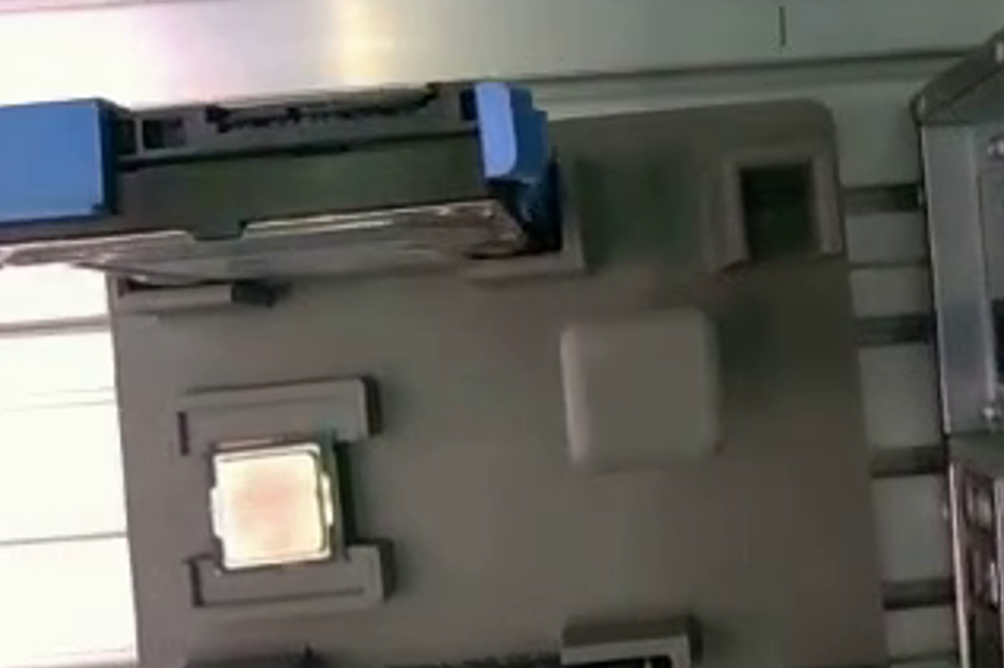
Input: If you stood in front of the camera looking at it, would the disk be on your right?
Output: Yes.
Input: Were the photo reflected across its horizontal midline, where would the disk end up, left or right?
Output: Left.
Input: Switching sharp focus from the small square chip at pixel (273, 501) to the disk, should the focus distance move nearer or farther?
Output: Nearer.
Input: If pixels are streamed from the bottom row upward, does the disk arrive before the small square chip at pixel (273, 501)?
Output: No.
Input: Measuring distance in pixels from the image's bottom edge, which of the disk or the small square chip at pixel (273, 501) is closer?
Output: The small square chip.
